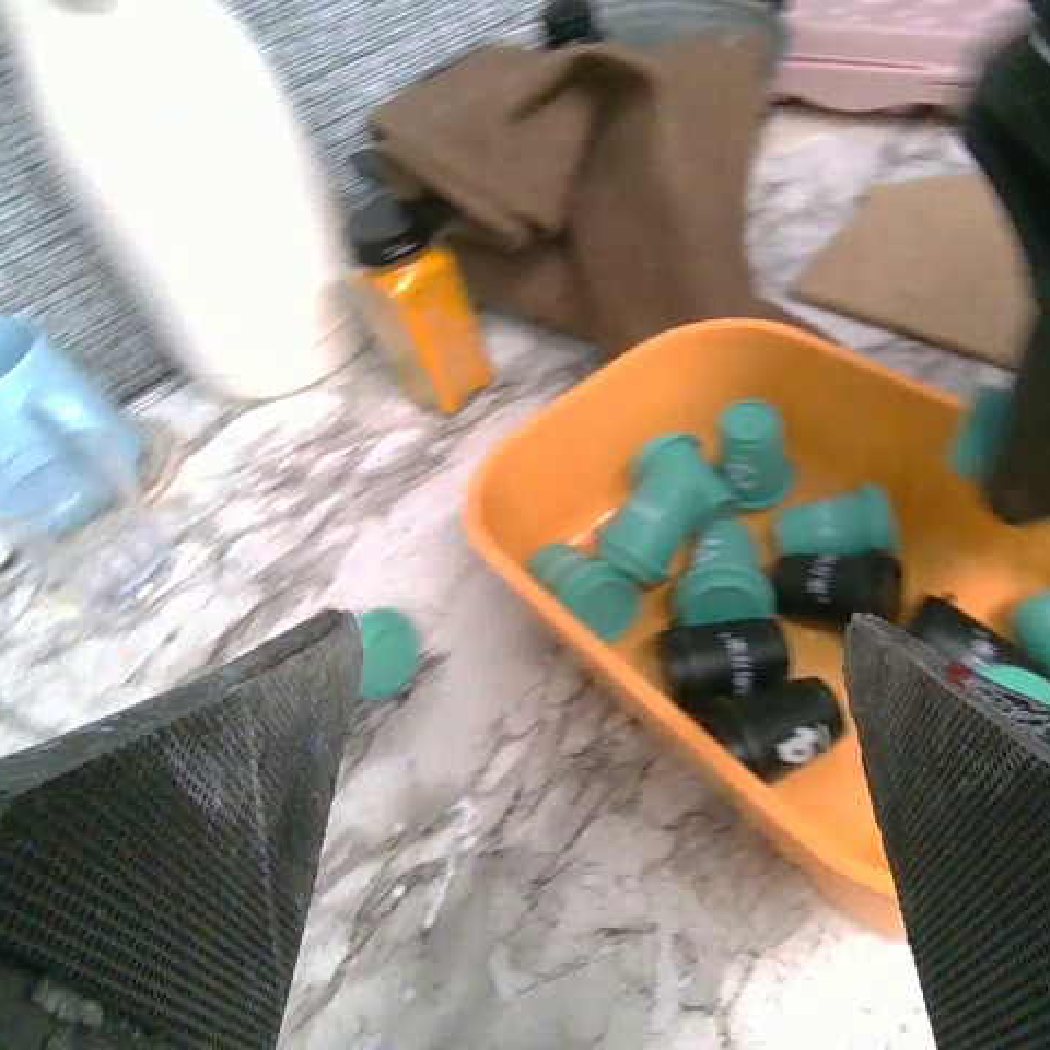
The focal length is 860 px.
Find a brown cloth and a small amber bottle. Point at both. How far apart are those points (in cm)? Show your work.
Brown cloth: at (591, 165), depth ≈ 40.8 cm
Small amber bottle: at (412, 294), depth ≈ 42.0 cm
Offset across the image ≈ 10.6 cm
Depth offset = 42.0 - 40.8 = 1.2 cm
Total distance = √(offset across the image² + depth offset²) = √(10.6² + 1.2²) = 10.7 cm
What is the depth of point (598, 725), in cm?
32.5
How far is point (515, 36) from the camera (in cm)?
66.7
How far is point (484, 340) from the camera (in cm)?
51.6
